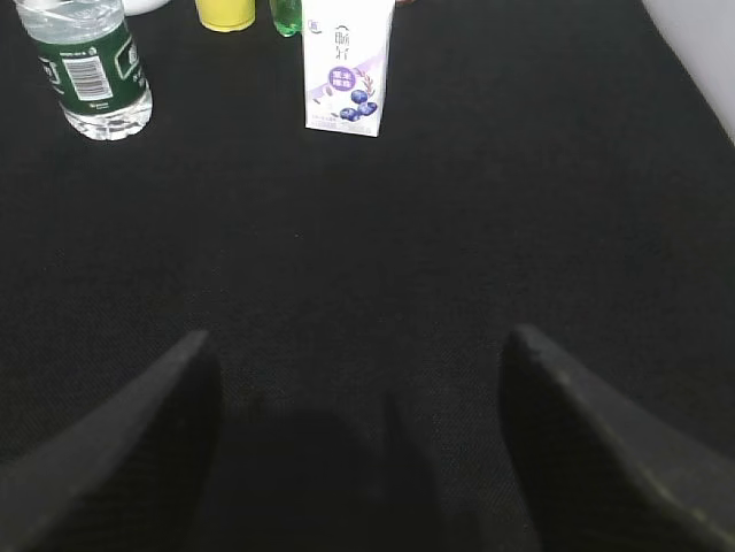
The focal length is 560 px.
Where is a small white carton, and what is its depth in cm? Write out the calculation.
Position in the image: (346, 31)
Endpoints: (304, 68), (386, 68)
Size in the image = 386 - 304 = 82 px
Physical size ≈ 5.1 cm
Distance from the camera = focal length × physical size / size in the image = 560 × 5.1 / 82 = 34.8 cm
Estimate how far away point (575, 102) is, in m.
0.427
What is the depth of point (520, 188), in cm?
36.6
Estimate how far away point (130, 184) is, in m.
0.345
